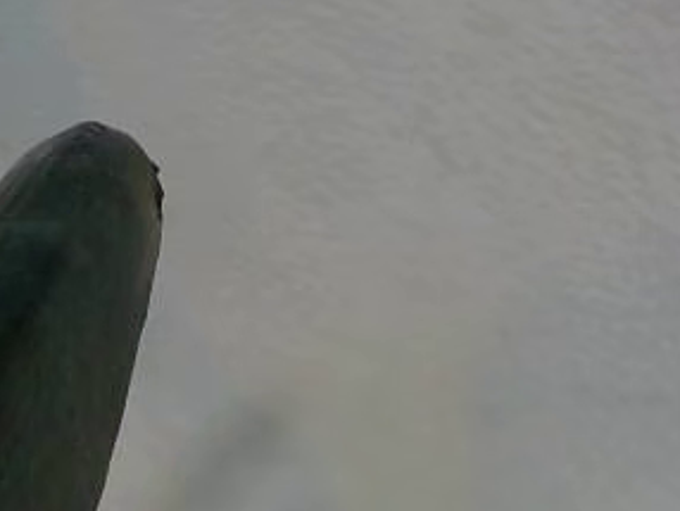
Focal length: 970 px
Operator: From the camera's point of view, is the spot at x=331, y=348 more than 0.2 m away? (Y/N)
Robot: Y
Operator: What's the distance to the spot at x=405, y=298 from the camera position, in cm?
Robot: around 25 cm
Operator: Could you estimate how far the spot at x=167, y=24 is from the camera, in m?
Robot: around 0.22 m
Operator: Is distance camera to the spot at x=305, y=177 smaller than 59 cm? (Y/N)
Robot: Y
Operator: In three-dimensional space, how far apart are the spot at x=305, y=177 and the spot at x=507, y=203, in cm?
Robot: around 5 cm
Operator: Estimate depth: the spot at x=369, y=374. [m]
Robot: around 0.28 m
